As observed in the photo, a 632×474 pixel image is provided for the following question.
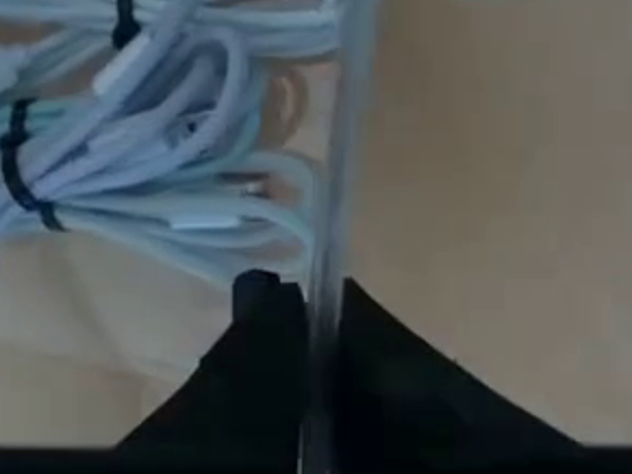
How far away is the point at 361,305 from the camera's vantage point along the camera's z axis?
3.76 inches

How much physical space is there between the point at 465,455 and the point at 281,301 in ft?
0.134

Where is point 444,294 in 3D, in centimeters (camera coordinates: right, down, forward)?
(3.4, 1.5, 19.4)

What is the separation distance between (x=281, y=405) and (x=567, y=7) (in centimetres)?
14.8

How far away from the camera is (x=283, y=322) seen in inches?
3.47

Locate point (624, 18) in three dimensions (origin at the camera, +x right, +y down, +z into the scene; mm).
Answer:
(76, -54, 178)

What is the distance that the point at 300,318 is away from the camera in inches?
3.60

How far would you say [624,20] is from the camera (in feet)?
0.586

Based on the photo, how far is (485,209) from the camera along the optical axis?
0.190 metres

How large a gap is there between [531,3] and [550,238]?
6.1 centimetres

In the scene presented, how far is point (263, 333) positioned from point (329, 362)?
1.1 cm

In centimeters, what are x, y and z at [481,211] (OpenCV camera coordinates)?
(4.3, -0.7, 19.0)

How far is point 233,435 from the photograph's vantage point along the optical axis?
0.062 meters

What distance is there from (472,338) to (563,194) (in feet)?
0.147

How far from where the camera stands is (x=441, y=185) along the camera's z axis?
0.189 meters

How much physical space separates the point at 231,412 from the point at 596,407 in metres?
0.157

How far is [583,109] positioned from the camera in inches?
7.28

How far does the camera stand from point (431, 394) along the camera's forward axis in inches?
2.84
